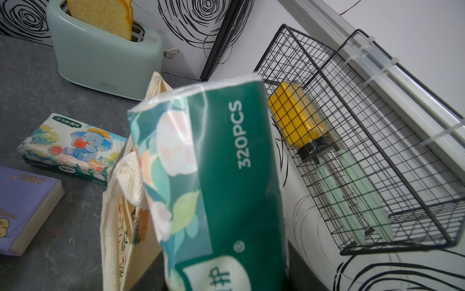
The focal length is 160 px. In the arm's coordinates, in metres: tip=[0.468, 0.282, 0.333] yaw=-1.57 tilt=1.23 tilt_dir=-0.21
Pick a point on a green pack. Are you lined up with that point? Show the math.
Green pack: pixel (201, 130)
Where the gripper would land if it went straight down: (142, 275)
Offset right in the picture ~ -0.042 m (measured parallel to the ground, though from here the point appears right of the landing spot)
Offset up in the picture ~ 0.016 m
Picture right, in the arm's axes = (cos(yaw), sin(yaw)) = (cos(-1.57), sin(-1.57)) = (0.001, -1.000)
Picture up, in the arm's axes = (-sin(yaw), cos(yaw)) = (1.000, 0.001)
Move = offset right * picture right + offset up * picture up = -0.042 * (0.001, -1.000) + 0.016 * (1.000, 0.001) = (0.016, 0.042) m
Target = tip + move = (0.468, 0.282) + (0.016, 0.042) = (0.484, 0.324) m
Distance to move = sqrt(0.016**2 + 0.042**2) = 0.045 m
Lined up (within 0.02 m)? 0.045 >= 0.02, so no
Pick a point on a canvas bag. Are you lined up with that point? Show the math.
Canvas bag: pixel (131, 261)
Where the gripper would land if it went straight down: (142, 275)
Offset right in the picture ~ -0.043 m
Offset up in the picture ~ -0.008 m (measured parallel to the ground, though from here the point appears above the landing spot)
Picture right, in the arm's axes = (cos(yaw), sin(yaw)) = (cos(-1.57), sin(-1.57)) = (0.001, -1.000)
Picture up, in the arm's axes = (-sin(yaw), cos(yaw)) = (1.000, 0.001)
Move = offset right * picture right + offset up * picture up = -0.043 * (0.001, -1.000) + (-0.008) * (1.000, 0.001) = (-0.008, 0.043) m
Target = tip + move = (0.468, 0.282) + (-0.008, 0.043) = (0.460, 0.325) m
Distance to move = sqrt((-0.008)**2 + 0.043**2) = 0.044 m
Lined up (within 0.02 m)? 0.044 >= 0.02, so no
